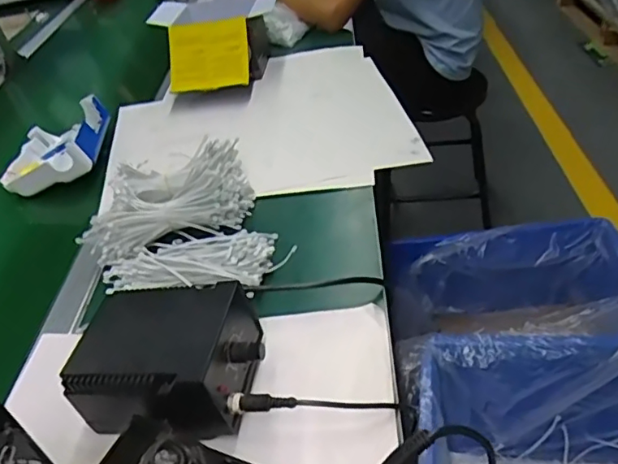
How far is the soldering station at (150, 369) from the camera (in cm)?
51.3
